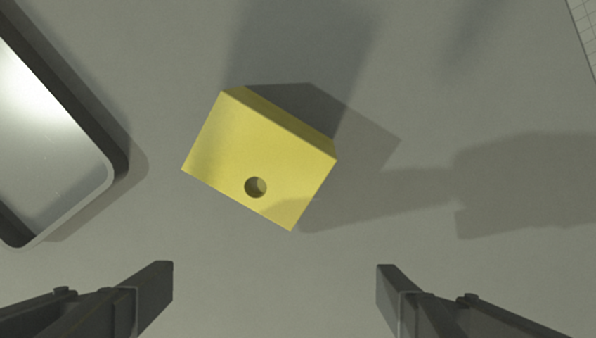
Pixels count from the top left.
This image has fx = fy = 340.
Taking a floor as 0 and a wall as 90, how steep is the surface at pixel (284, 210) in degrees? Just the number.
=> 0
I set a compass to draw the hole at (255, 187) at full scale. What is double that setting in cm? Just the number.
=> 1.2
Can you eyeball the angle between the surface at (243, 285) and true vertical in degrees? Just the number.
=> 90
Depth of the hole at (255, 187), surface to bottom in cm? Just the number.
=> 0.7
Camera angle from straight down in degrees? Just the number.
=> 17
